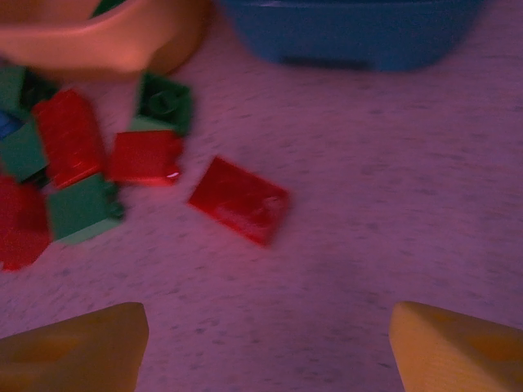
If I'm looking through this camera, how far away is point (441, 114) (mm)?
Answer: 178 mm
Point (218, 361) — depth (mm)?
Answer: 170 mm
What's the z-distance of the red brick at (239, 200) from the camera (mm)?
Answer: 166 mm
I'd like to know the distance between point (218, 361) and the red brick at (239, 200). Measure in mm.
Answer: 87 mm
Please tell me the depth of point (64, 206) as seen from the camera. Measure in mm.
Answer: 194 mm
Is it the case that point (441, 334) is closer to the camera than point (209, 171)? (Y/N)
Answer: Y
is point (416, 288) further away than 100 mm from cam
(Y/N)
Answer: Y
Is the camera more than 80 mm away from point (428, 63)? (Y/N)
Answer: Y
